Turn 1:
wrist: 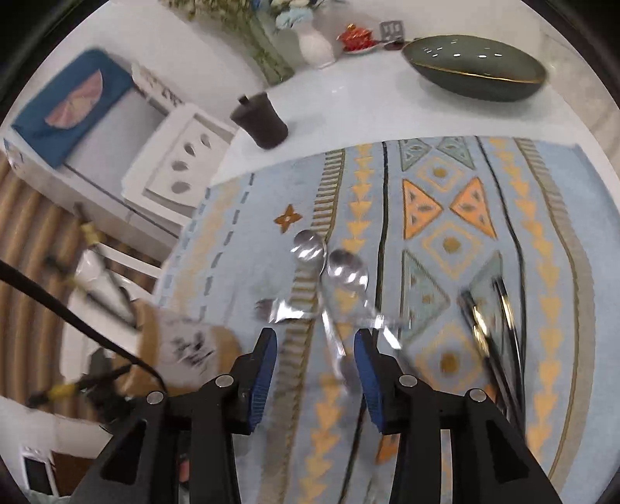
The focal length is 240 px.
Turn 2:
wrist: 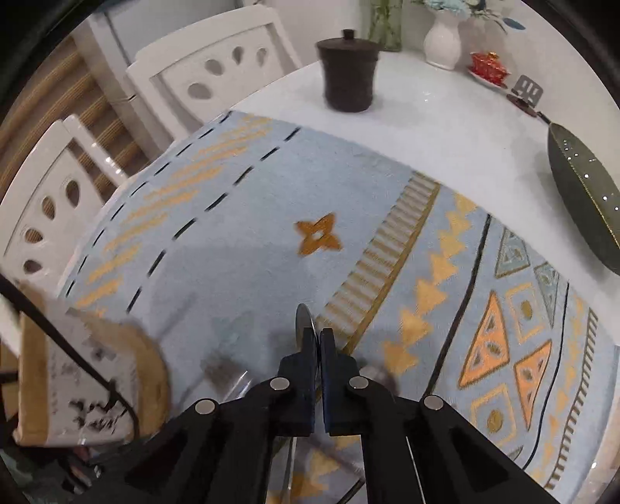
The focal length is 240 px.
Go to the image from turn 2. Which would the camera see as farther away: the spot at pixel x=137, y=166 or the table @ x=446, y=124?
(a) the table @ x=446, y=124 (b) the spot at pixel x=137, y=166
b
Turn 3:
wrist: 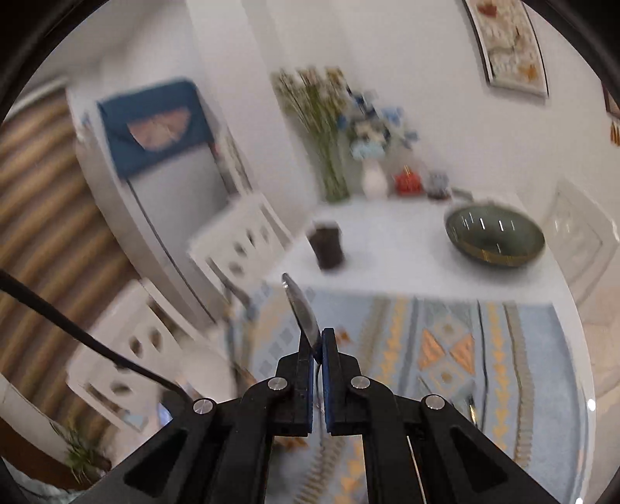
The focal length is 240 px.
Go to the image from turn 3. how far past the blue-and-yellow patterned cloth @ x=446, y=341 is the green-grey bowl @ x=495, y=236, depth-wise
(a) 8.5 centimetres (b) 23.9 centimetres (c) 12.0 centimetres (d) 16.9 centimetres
c
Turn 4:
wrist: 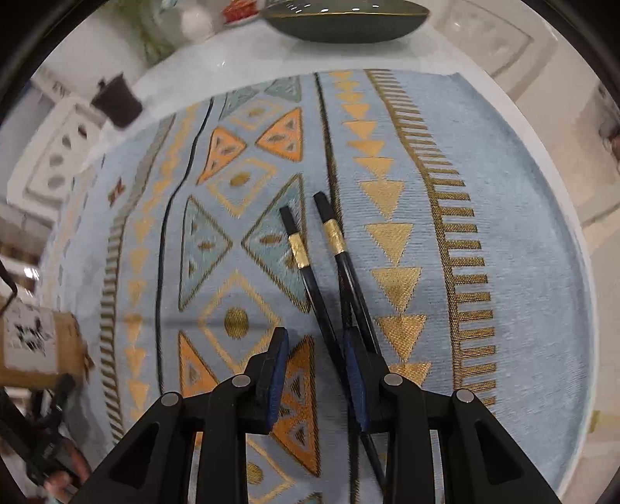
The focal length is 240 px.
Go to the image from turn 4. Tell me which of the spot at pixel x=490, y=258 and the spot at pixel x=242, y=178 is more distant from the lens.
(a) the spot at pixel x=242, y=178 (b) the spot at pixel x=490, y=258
a
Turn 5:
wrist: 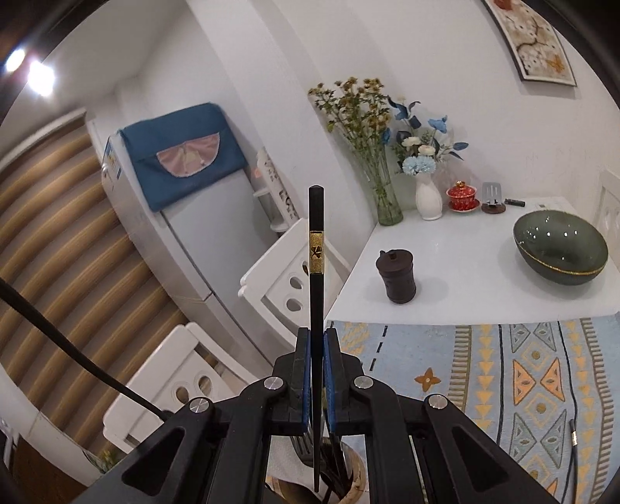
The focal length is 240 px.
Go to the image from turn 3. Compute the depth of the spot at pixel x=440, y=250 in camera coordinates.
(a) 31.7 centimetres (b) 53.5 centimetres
b
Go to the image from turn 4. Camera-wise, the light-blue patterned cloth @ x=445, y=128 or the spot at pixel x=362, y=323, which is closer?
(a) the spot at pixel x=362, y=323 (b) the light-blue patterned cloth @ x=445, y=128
a
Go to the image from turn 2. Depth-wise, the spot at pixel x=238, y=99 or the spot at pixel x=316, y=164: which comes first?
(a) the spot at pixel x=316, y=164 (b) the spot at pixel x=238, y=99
a
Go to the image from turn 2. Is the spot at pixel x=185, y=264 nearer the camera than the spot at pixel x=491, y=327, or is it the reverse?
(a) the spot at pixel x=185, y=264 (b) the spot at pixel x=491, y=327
b
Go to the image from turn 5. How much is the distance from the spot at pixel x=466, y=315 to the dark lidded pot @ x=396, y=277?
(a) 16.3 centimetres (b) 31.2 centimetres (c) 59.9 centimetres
a
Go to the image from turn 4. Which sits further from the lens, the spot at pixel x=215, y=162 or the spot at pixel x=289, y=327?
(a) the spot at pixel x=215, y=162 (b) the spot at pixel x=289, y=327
a
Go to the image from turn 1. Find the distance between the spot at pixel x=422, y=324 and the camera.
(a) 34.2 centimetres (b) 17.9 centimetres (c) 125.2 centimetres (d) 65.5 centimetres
b
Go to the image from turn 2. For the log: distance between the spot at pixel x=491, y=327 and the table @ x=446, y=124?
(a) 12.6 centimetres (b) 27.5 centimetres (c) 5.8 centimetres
b
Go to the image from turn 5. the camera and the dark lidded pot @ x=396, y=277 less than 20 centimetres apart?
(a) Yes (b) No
b
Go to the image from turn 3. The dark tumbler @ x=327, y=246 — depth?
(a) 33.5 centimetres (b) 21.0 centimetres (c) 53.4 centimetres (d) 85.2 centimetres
c
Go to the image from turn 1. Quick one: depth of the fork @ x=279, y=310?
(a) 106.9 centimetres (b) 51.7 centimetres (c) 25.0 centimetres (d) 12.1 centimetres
c
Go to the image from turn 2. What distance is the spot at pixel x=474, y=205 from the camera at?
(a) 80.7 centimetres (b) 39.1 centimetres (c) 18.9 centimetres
c
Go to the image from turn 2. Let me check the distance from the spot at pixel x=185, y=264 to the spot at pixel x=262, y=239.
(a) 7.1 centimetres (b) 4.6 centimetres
a
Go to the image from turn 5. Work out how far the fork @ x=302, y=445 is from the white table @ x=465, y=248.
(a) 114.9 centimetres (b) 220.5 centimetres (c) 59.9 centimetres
c
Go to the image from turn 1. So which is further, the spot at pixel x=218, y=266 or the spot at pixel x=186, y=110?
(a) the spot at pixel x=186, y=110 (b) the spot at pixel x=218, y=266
a
